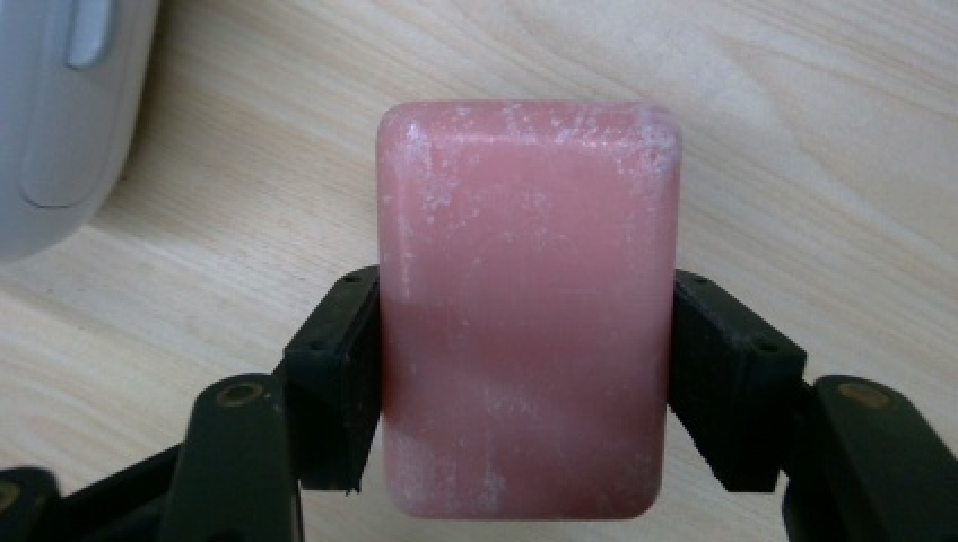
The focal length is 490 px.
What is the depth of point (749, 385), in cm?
6.8
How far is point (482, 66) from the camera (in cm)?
13.8
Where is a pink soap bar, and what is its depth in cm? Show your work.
Position in the image: (529, 186)
Endpoints: (382, 310), (669, 310)
Span in the image = 669 - 382 = 287 px
Actual span ≈ 4.6 cm
Distance from the camera = focal length * actual span / span in the image = 490 * 4.6 / 287 = 7.9 cm
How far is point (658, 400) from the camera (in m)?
0.080
